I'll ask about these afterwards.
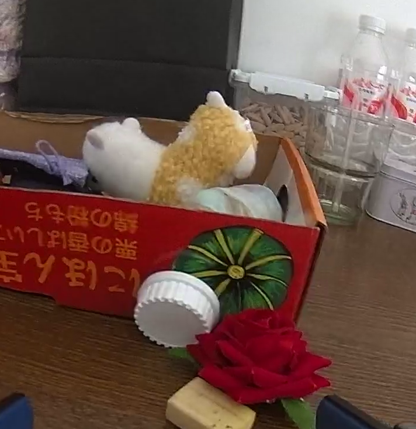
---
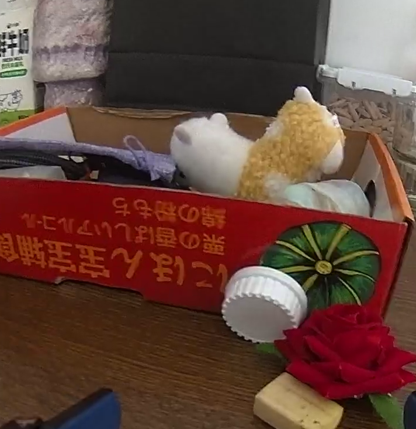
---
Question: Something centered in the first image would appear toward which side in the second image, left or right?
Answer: Right

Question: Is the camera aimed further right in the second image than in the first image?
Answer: No

